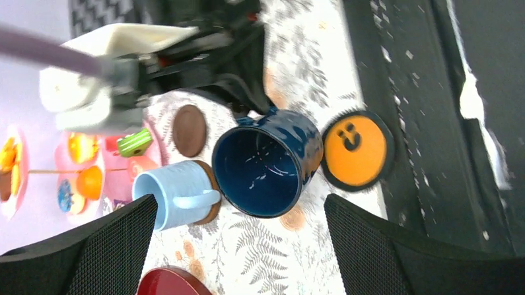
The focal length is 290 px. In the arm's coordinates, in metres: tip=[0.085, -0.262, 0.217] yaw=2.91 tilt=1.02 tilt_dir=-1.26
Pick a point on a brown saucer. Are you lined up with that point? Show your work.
Brown saucer: at (189, 121)
Where the gripper would land if lowered straight down: (366, 170)
Gap right in the picture ≈ -0.290 m
Gap up in the picture ≈ 0.067 m
Picture right, in the arm's axes = (cos(yaw), sin(yaw)) = (cos(2.91), sin(2.91)) = (-0.973, 0.230)
Picture up, in the arm's axes = (-sin(yaw), cos(yaw)) = (-0.230, -0.973)
Move = gap right × picture right + gap up × picture up = -0.290 × (-0.973, 0.230) + 0.067 × (-0.230, -0.973) = (0.267, -0.132) m
Target = tip + move = (0.085, -0.262) + (0.267, -0.132) = (0.352, -0.394) m
Distance to move = √(0.267² + (-0.132)²) = 0.298 m
Lined up (within 0.02 m)? 0.298 ≥ 0.02, so no
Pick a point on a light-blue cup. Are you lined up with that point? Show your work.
Light-blue cup: at (177, 183)
Where the gripper would land if lowered straight down: (366, 170)
Gap right in the picture ≈ -0.240 m
Gap up in the picture ≈ -0.028 m
Picture right, in the arm's axes = (cos(yaw), sin(yaw)) = (cos(2.91), sin(2.91)) = (-0.973, 0.230)
Picture up, in the arm's axes = (-sin(yaw), cos(yaw)) = (-0.230, -0.973)
Move = gap right × picture right + gap up × picture up = -0.240 × (-0.973, 0.230) + (-0.028) × (-0.230, -0.973) = (0.240, -0.028) m
Target = tip + move = (0.085, -0.262) + (0.240, -0.028) = (0.325, -0.290) m
Distance to move = √(0.240² + (-0.028)²) = 0.242 m
Lined up (within 0.02 m)? 0.242 ≥ 0.02, so no
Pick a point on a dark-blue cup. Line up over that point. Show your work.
Dark-blue cup: at (267, 154)
Where the gripper would land if lowered straight down: (366, 170)
Gap right in the picture ≈ -0.093 m
Gap up in the picture ≈ 0.016 m
Picture right, in the arm's axes = (cos(yaw), sin(yaw)) = (cos(2.91), sin(2.91)) = (-0.973, 0.230)
Picture up, in the arm's axes = (-sin(yaw), cos(yaw)) = (-0.230, -0.973)
Move = gap right × picture right + gap up × picture up = -0.093 × (-0.973, 0.230) + 0.016 × (-0.230, -0.973) = (0.087, -0.037) m
Target = tip + move = (0.085, -0.262) + (0.087, -0.037) = (0.172, -0.299) m
Distance to move = √(0.087² + (-0.037)²) = 0.095 m
Lined up before moving (within 0.02 m)? 0.095 ≥ 0.02, so no
